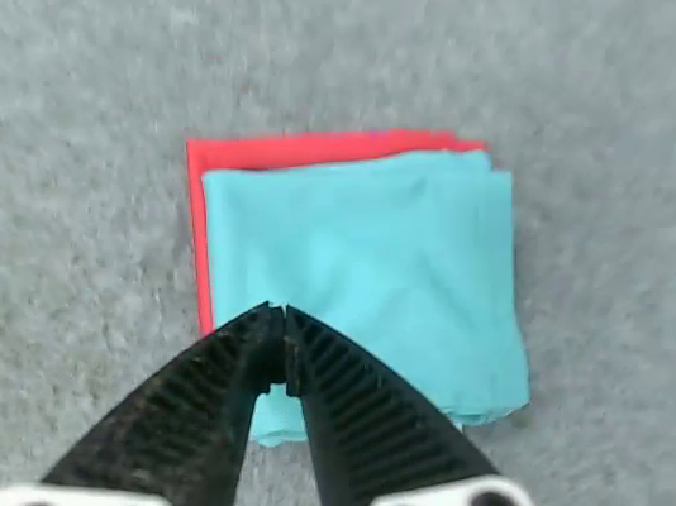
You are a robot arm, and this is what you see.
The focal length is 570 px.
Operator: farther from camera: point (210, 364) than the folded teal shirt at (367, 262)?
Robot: No
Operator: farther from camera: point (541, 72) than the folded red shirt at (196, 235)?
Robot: Yes
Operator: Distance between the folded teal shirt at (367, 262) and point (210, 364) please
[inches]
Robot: Close to 7.8 inches.
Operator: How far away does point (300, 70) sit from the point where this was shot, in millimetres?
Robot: Roughly 345 millimetres from the viewpoint.
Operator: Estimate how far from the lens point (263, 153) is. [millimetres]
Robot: Estimated at 323 millimetres.
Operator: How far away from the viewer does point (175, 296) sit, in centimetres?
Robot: It's about 31.4 centimetres away.
